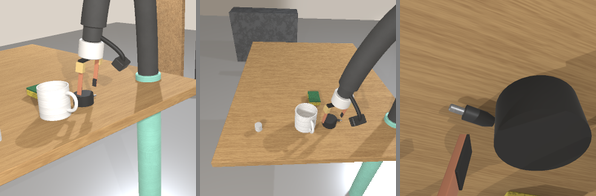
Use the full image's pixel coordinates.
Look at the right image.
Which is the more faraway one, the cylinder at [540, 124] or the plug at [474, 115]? My answer is the plug.
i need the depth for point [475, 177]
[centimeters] Maybe 22.3 centimeters.
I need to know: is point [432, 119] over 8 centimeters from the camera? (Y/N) Y.
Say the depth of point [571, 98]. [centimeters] I'd estimate 13.0 centimeters.
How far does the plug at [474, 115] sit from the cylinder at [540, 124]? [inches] The distance is about 2.0 inches.
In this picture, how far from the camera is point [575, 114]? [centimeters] About 11.8 centimeters from the camera.
